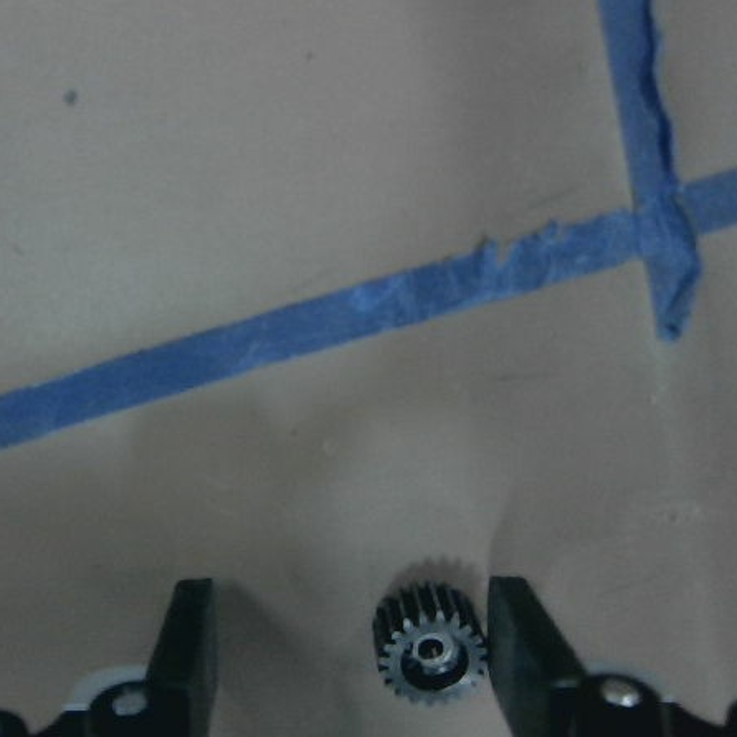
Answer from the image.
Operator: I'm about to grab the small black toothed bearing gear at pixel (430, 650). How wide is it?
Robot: Looks like 21 millimetres.
